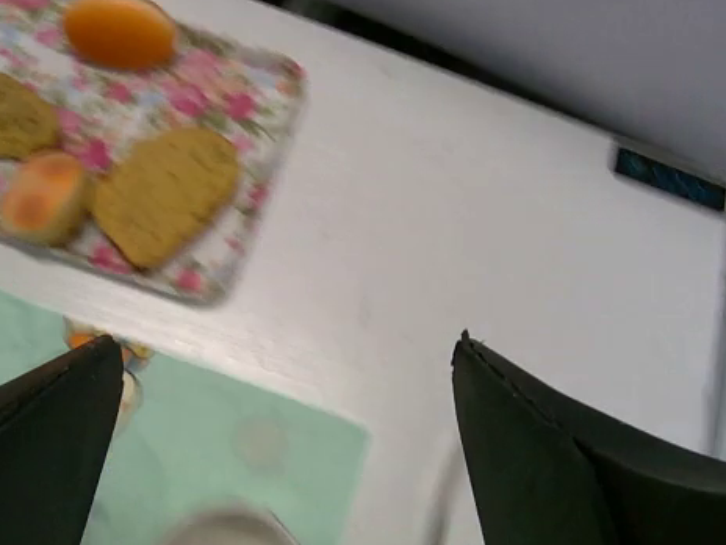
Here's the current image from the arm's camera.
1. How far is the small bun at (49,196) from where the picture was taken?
379 mm
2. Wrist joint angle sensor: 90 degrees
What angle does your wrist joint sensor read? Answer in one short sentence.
My wrist joint sensor reads 90 degrees.
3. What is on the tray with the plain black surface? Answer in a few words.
The tray is floral; it holds bread-like items.
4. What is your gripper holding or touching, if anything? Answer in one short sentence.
My gripper isn't holding anything.
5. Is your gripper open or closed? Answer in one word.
Open
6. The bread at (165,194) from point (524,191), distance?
286 mm
